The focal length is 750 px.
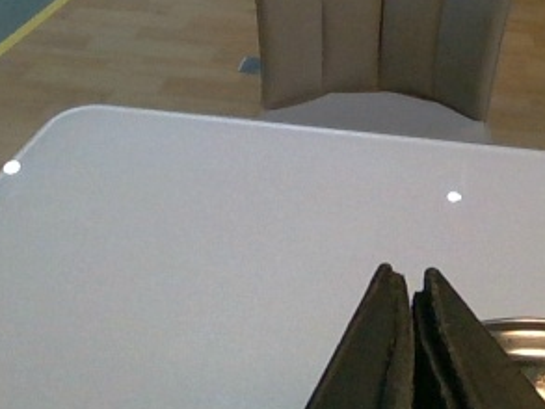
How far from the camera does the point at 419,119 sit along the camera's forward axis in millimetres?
1400

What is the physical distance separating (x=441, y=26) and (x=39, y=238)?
91.9cm

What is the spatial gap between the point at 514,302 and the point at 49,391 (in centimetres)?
36.2

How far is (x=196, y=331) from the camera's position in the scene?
0.59 metres

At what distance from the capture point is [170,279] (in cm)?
64.4

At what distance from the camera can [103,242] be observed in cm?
69.0

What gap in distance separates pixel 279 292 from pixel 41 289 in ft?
0.65

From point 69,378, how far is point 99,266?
12.2 cm

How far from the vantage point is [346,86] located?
1485mm

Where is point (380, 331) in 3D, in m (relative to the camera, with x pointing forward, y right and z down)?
(0.085, 0.012, 0.014)

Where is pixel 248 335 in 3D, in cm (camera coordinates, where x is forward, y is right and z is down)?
(58.7, -1.7, 10.0)

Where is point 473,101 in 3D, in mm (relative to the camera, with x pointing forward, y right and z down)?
(1359, 378, -194)

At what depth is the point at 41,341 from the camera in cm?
59.4

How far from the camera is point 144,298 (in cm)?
62.9

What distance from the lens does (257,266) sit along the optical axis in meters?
0.65

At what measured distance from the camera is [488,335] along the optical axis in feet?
0.28
